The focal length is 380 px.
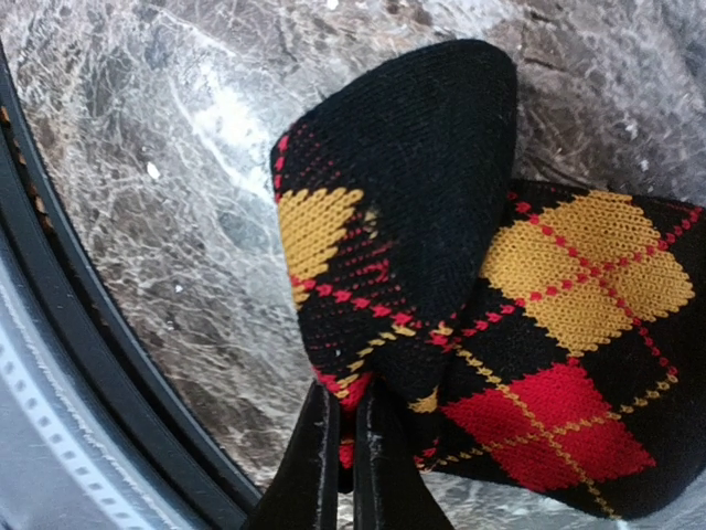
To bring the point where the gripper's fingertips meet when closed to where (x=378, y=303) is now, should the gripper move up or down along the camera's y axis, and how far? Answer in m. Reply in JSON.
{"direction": "up", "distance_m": 0.023}

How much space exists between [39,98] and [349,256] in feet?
0.42

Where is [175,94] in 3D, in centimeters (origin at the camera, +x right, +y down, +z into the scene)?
(-4.4, -4.5, 8.6)

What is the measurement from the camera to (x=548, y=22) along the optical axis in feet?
0.21

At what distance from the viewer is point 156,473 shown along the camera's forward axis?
0.436 ft

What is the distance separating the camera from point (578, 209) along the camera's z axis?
0.06m

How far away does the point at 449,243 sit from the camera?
6.4 centimetres

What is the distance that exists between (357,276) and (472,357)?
1.26 inches

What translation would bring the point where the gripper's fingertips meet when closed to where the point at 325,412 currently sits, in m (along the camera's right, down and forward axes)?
(-0.004, -0.004, -0.016)

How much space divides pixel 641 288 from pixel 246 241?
0.09m

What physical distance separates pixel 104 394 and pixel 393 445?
127mm

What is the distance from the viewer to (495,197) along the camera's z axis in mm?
63

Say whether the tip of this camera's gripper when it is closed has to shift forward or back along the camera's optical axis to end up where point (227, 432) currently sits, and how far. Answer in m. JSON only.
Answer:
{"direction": "forward", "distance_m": 0.033}

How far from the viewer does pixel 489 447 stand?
0.08 meters

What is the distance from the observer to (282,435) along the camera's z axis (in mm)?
108

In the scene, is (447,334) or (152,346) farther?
(152,346)

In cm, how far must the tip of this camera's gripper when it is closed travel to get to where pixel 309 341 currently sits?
1.8

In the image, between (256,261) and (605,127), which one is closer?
(605,127)

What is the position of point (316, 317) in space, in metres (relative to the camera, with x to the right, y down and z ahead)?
(-0.005, 0.010, 0.072)

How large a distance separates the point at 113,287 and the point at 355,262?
8.7 cm

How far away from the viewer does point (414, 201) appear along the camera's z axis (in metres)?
0.07

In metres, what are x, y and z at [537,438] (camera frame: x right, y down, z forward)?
(0.046, 0.040, 0.074)

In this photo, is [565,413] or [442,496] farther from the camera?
[442,496]

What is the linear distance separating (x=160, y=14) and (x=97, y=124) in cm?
3.8

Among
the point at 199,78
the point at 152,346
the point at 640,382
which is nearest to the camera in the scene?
the point at 640,382

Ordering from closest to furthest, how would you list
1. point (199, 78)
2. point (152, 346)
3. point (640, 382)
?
point (640, 382) → point (199, 78) → point (152, 346)

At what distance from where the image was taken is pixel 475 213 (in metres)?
0.06
